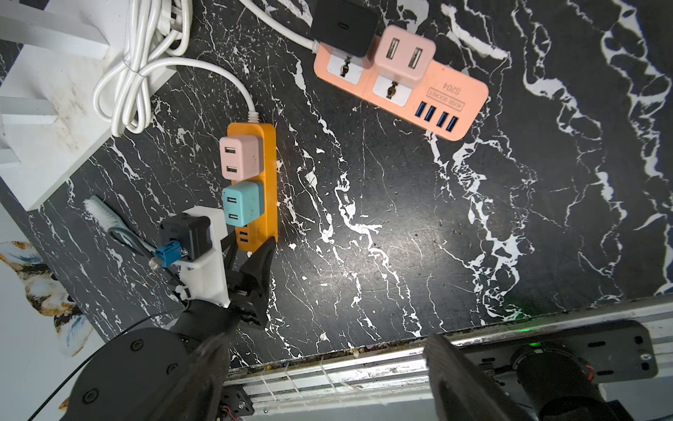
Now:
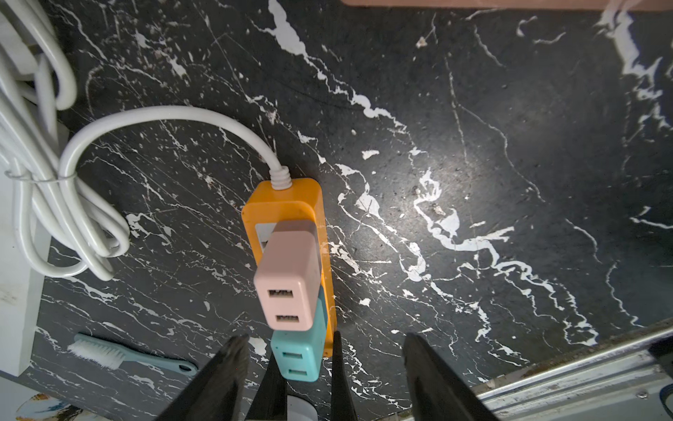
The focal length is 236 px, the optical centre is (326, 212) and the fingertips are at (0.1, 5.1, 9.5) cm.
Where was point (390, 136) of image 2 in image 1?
[331, 146]
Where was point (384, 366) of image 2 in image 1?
[290, 308]
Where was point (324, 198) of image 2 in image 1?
[289, 163]
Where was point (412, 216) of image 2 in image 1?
[332, 196]
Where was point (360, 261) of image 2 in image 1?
[298, 214]
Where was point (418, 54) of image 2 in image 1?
[352, 113]
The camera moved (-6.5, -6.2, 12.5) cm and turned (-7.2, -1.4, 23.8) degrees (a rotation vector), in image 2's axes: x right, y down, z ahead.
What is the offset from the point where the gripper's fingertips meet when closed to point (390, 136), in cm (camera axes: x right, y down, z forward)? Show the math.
In image 1: (331, 146)
Lens distortion: small
Corrected for the turn = (331, 146) rotated by (7.2, 1.4, -23.8) degrees = (302, 116)
Shift in x = 302 − 390 = -88 px
Pixels from centre = 302 − 326 = -24 px
Depth = (focal length × move right − pixels from centre × move ahead) ÷ shift = (236 × (-6.5) − (-24) × 12.5) ÷ (-88) = (-1534 − (-300)) ÷ (-88) = -1234 ÷ (-88) = 14.0 cm
Right of the camera ≈ 3.8 cm
Down from the camera ≈ -4.2 cm
From the fingertips = (right, down, depth) − fingertips = (3.8, -4.2, 14.0) − (0.1, 5.1, 9.5) = (3.7, -9.3, 4.5) cm
If I closed now, would that point be between the fingertips? no
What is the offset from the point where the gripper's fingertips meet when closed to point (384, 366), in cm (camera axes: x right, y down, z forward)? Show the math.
In image 1: (290, 308)
Lens distortion: small
Corrected for the turn = (290, 308) rotated by (7.2, 1.4, -23.8) degrees = (331, 280)
Shift in y = 280 − 366 = -86 px
Pixels from centre = 280 − 212 = 68 px
Depth = (focal length × move down − pixels from centre × move ahead) ÷ shift = (236 × (-6.2) − 68 × 12.5) ÷ (-86) = (-1463.2 − 850) ÷ (-86) = -2313.2 ÷ (-86) = 26.9 cm
Right of the camera ≈ 6.7 cm
Down from the camera ≈ 16.4 cm
From the fingertips = (right, down, depth) − fingertips = (6.7, 16.4, 26.9) − (0.1, 5.1, 9.5) = (6.6, 11.3, 17.4) cm
If I closed now, would that point be between the fingertips? no
